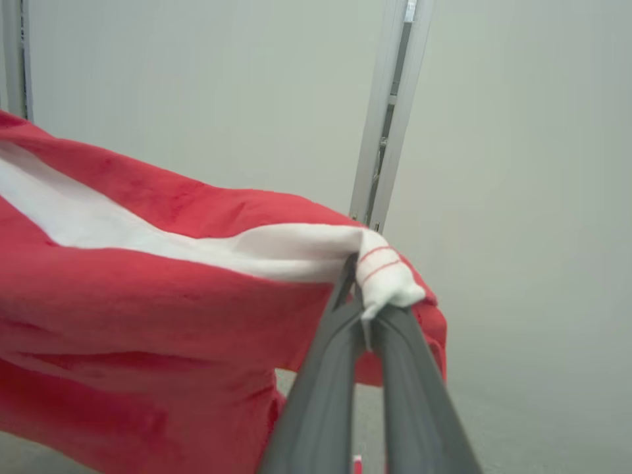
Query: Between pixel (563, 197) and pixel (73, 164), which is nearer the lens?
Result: Pixel (73, 164).
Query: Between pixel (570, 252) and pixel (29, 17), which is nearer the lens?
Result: Pixel (570, 252).
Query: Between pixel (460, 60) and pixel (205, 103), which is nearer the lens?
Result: Pixel (460, 60).
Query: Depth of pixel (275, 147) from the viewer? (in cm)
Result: Approx. 72.9 cm.
